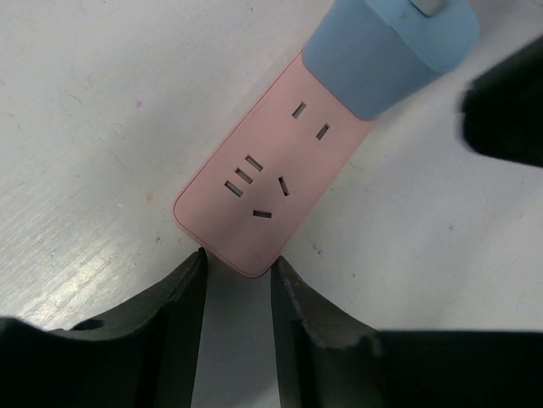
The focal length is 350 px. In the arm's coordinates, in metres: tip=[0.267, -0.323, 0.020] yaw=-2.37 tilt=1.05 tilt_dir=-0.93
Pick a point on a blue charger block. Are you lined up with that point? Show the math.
Blue charger block: pixel (373, 52)
Spot straight below the gripper: (238, 261)
Offset right in the image ≈ 0.034 m
Offset up in the image ≈ 0.066 m
Image right, in the arm's axes = (cos(yaw), sin(yaw)) = (cos(-2.37), sin(-2.37)) = (-0.717, -0.697)
Image up, in the arm's axes = (-sin(yaw), cos(yaw)) = (0.697, -0.717)
Move = offset right · image right + offset up · image up = 0.034 · (-0.717, -0.697) + 0.066 · (0.697, -0.717) = (0.022, -0.071) m
New position = tip + move = (0.267, -0.323) + (0.022, -0.071) = (0.289, -0.394) m
Length of the move = √(0.022² + (-0.071)²) = 0.074 m
Lined up (within 0.02 m)? 0.074 ≥ 0.02, so no
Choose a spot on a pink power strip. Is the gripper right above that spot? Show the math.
Pink power strip: pixel (257, 189)
Spot straight below the gripper: (238, 261)
Offset right in the image ≈ 0.003 m
Offset up in the image ≈ 0.026 m
Image right, in the arm's axes = (cos(yaw), sin(yaw)) = (cos(-2.37), sin(-2.37)) = (-0.717, -0.697)
Image up, in the arm's axes = (-sin(yaw), cos(yaw)) = (0.697, -0.717)
Move = offset right · image right + offset up · image up = 0.003 · (-0.717, -0.697) + 0.026 · (0.697, -0.717) = (0.016, -0.021) m
New position = tip + move = (0.267, -0.323) + (0.016, -0.021) = (0.283, -0.344) m
Length of the move = √(0.016² + (-0.021)²) = 0.026 m
Lined up (within 0.02 m)? 0.026 ≥ 0.02, so no
